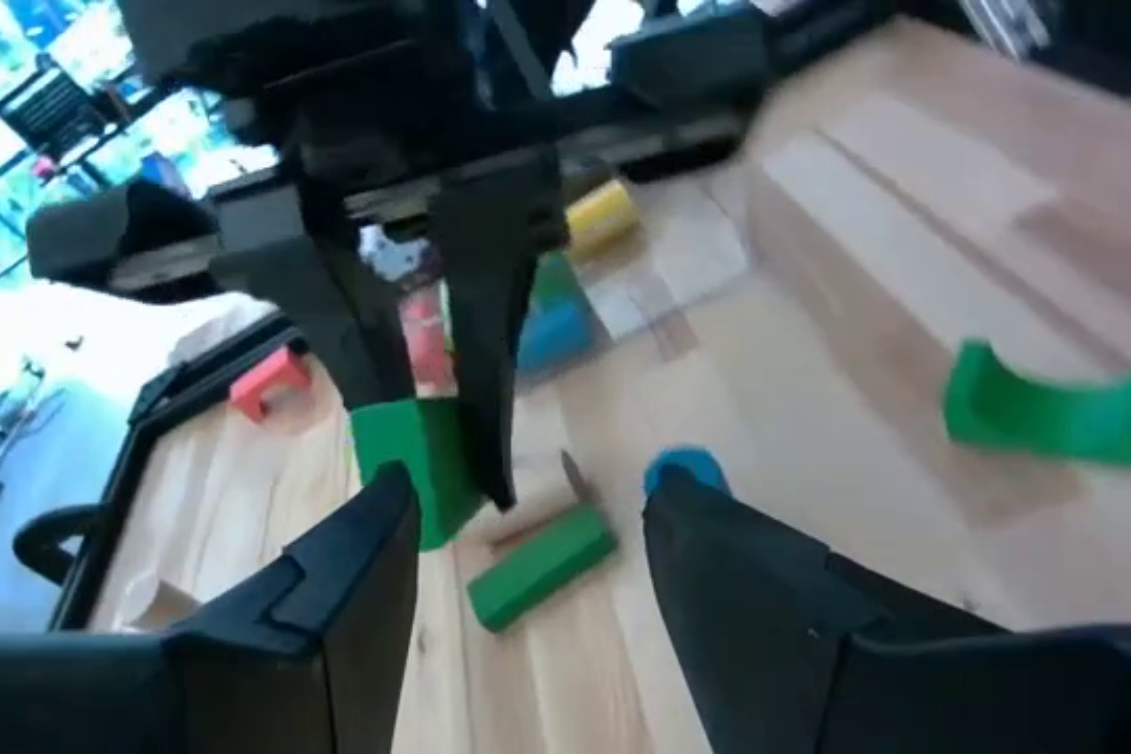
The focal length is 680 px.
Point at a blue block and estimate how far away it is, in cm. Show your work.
Position in the image: (556, 334)
Endpoints: (541, 311), (559, 363)
Span in pixels = √((559 − 541)² + (363 − 311)²) = 55 px
Real span ≈ 3.4 cm
Distance from the camera = focal length × real span ÷ span in pixels = 680 × 3.4 ÷ 55 = 42.0 cm
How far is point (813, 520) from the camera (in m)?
0.278
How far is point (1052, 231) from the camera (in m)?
0.305
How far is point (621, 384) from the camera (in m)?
0.386
